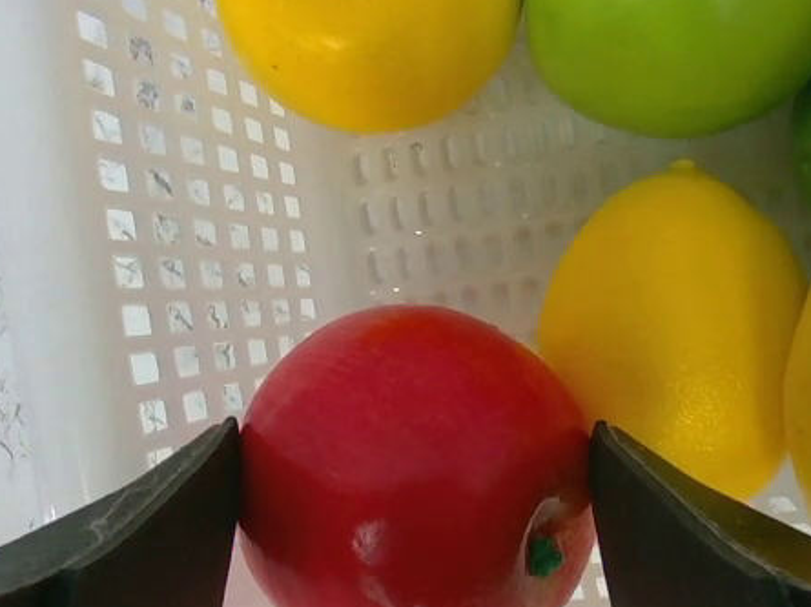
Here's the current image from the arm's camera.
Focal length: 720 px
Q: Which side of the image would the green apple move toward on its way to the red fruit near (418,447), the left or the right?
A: left
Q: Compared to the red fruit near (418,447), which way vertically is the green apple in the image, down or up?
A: up
